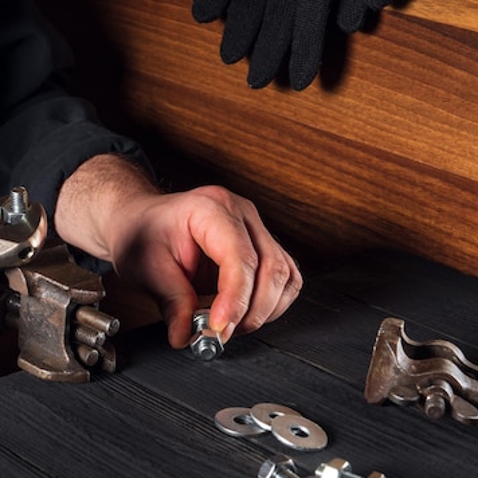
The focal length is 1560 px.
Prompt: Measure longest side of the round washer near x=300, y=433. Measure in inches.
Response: 1.4in

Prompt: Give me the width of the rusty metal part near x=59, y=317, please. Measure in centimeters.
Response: 6.0cm

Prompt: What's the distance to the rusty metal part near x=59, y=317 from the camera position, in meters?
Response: 0.961m

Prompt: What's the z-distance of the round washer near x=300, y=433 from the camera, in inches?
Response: 36.3in

